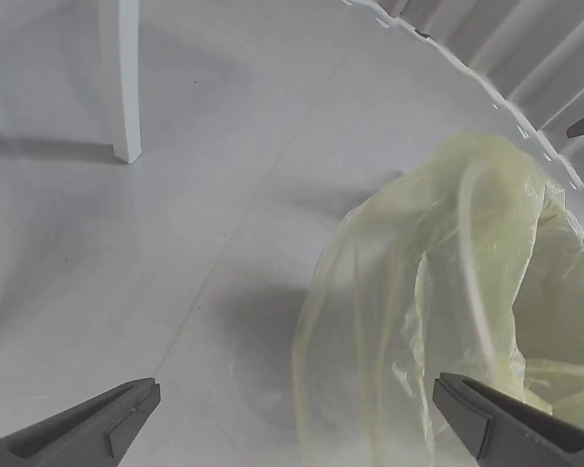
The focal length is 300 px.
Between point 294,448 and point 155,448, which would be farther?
point 294,448

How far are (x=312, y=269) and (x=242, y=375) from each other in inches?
6.12

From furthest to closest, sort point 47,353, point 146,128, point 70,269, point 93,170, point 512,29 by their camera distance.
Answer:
point 512,29 > point 146,128 > point 93,170 > point 70,269 > point 47,353

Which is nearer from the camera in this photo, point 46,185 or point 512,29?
point 46,185

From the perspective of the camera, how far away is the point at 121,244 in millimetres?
304

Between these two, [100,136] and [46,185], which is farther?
[100,136]

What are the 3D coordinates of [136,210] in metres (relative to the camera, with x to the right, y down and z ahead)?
(-0.182, -0.027, 0.328)

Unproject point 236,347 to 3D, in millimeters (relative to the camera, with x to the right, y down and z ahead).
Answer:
(-58, 120, 303)

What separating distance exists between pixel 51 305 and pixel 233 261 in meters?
0.204

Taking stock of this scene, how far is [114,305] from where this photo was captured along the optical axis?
0.275 m

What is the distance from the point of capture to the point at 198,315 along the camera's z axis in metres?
0.304

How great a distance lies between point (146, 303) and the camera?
0.289 m

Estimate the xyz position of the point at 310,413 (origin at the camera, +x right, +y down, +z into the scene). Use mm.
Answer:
(20, 191, 291)

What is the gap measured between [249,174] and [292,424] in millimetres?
315

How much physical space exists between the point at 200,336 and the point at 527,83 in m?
1.396

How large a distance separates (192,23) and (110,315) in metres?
0.595

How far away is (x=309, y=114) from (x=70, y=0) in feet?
1.964

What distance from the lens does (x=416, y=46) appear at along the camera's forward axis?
0.955 m

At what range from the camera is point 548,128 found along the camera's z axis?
0.998 meters

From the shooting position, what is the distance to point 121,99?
267 mm

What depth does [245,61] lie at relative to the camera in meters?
0.531

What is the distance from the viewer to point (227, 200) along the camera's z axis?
0.380m

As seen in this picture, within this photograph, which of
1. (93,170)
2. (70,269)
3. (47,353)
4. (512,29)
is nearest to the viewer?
(47,353)
